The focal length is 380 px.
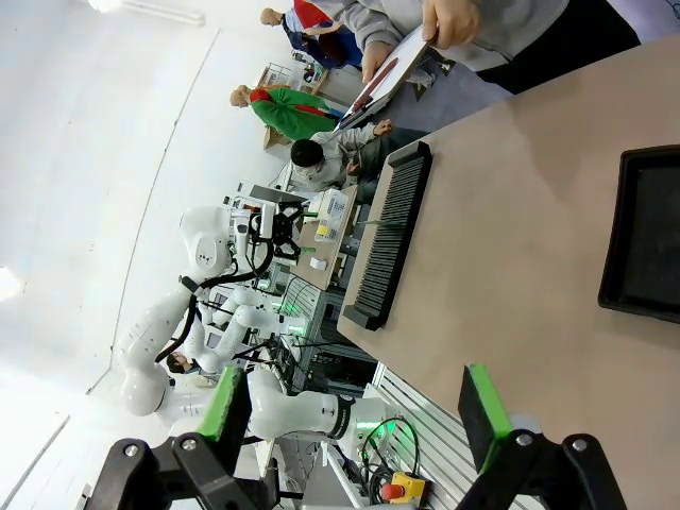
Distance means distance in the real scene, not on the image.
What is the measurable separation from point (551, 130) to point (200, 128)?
17.159ft

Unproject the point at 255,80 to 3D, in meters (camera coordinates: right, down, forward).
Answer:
(-1.256, -2.701, 5.084)

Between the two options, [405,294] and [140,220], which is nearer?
[405,294]

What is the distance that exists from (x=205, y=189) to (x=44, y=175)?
244.0cm

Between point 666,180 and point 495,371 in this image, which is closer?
point 666,180

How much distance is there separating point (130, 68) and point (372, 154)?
421.7 cm

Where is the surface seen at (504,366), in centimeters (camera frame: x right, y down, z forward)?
(23.7, 14.8, 50.9)

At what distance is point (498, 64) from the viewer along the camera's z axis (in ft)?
2.275

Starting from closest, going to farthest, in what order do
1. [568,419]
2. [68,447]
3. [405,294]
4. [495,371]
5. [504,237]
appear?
[568,419], [495,371], [504,237], [405,294], [68,447]

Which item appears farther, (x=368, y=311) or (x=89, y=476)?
(x=89, y=476)

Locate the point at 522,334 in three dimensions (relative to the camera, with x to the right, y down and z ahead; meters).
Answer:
(0.257, 0.099, 0.496)

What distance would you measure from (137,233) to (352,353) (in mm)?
3872

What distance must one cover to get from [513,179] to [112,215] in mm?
5262

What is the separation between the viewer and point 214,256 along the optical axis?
0.889m

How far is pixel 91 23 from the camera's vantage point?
4.023 metres

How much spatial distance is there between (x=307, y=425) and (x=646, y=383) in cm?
85.0

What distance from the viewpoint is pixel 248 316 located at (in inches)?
79.00

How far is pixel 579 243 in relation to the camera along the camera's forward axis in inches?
17.25

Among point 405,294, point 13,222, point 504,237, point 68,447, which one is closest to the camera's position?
point 504,237

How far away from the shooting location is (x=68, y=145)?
4183 mm

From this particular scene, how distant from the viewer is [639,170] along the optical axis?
34.7 centimetres

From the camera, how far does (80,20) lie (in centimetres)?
393.1

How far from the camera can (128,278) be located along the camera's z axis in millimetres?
4740
